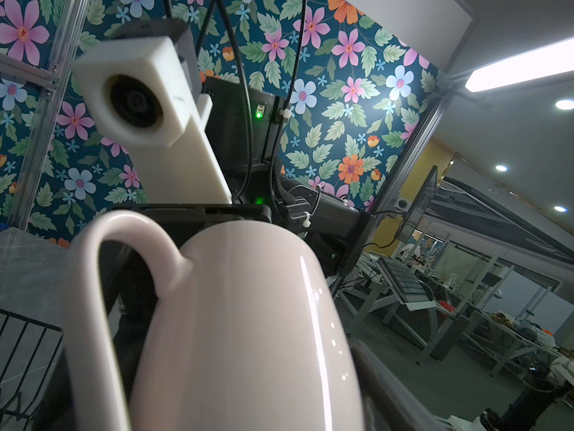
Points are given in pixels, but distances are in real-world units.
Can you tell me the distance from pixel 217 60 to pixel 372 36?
47.8cm

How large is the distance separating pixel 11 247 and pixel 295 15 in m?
0.988

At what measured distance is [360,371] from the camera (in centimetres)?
8.1

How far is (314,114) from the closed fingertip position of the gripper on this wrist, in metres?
0.778

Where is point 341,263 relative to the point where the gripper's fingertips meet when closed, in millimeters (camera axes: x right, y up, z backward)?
(108, -31, -359)

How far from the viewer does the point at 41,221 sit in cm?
62.3

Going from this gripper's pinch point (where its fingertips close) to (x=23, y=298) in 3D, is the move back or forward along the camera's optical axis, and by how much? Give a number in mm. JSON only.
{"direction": "forward", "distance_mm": 349}

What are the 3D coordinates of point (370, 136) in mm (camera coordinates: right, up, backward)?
(269, 247, -855)

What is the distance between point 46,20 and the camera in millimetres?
493

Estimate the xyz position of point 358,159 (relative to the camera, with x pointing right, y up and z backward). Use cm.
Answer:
(23.4, 17.8, -86.3)

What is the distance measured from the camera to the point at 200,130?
104 millimetres

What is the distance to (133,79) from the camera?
79 mm

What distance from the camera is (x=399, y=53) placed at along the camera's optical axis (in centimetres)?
81.5

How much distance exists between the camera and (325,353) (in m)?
0.074

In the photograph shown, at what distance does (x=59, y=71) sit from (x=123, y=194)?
33.0cm

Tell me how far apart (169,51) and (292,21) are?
781 mm

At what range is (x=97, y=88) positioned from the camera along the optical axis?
7.6 cm

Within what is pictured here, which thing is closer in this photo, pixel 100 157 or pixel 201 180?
pixel 201 180

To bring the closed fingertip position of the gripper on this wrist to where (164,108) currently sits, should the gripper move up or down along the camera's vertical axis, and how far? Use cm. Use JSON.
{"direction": "up", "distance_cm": 8.9}

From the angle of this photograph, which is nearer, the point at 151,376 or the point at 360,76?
the point at 151,376

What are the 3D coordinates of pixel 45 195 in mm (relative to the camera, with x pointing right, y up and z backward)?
(-713, 56, -613)

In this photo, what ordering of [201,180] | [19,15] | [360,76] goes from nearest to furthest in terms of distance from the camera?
[201,180]
[19,15]
[360,76]

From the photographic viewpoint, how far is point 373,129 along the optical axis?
33.56 inches

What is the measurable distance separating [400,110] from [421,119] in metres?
0.083

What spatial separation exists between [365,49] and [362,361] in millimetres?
896

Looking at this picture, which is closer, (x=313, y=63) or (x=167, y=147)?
(x=167, y=147)

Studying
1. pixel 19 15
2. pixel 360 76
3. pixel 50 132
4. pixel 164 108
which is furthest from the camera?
pixel 360 76
